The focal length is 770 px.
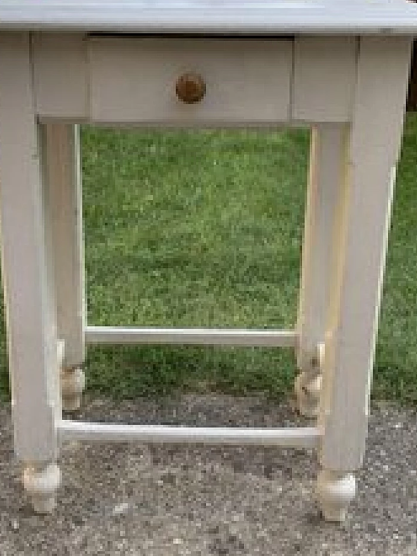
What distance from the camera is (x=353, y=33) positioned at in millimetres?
1068

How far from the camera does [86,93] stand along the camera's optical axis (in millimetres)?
1181

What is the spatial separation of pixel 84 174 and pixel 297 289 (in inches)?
51.4

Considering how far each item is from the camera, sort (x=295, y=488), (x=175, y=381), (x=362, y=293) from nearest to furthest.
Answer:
(x=362, y=293) < (x=295, y=488) < (x=175, y=381)

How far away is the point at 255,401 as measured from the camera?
1.90 m

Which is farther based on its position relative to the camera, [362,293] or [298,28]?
[362,293]

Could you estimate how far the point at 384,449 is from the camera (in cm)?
175

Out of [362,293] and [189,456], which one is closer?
[362,293]

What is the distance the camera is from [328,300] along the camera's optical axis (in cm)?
176

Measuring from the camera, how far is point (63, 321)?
5.82 ft

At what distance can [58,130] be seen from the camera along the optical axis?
1.61 meters

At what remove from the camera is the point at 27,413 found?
143cm

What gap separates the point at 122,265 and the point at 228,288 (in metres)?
0.37

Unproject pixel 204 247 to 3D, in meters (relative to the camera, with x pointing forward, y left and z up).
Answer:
(2.66, 0.01, 0.11)

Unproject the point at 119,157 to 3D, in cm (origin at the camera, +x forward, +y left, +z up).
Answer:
(358, 42, 56)

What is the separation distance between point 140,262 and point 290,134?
1.97m

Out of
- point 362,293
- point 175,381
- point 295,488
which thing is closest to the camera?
point 362,293

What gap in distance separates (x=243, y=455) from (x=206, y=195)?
1613mm

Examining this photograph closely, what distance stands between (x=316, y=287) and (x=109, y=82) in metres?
0.82

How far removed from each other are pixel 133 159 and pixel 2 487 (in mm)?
2198

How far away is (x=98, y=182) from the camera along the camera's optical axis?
3245mm

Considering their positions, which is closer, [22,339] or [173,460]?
[22,339]

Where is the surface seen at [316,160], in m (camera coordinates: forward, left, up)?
(1.65, -0.23, 0.25)
